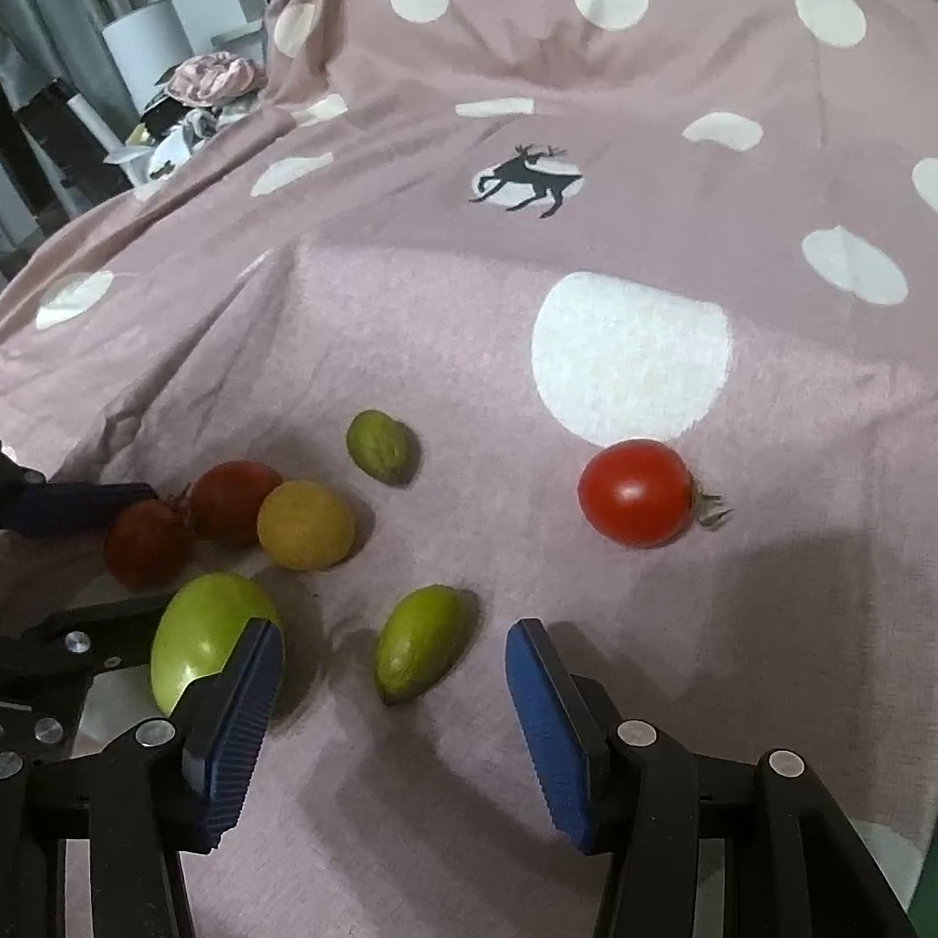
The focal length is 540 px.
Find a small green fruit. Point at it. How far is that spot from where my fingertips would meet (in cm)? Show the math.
Where the fingertips would meet: at (396, 639), depth ≈ 12.9 cm
Small green fruit: at (417, 641), depth ≈ 12.6 cm
Ahead = object depth - fingertip depth = 12.6 - 12.9 = -0.3 cm
Right of the fingertips ≈ 0.5 cm
Down from the fingertips ≈ 0.0 cm
Total distance = √(ahead² + right² + down²) = √((-0.3)² + 0.5² + 0.0²) = 0.6 cm
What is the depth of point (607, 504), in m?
0.133
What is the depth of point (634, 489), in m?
0.128
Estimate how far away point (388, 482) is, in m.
0.170
